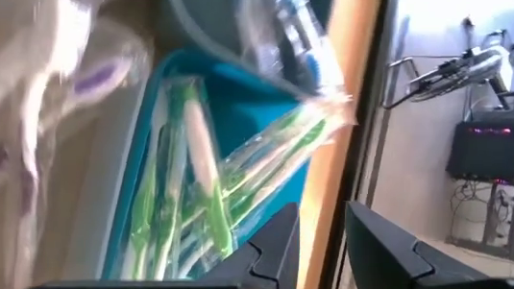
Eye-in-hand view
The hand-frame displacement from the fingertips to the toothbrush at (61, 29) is 4.2 inches to the left, 2.4 inches up and 1.6 inches forward.
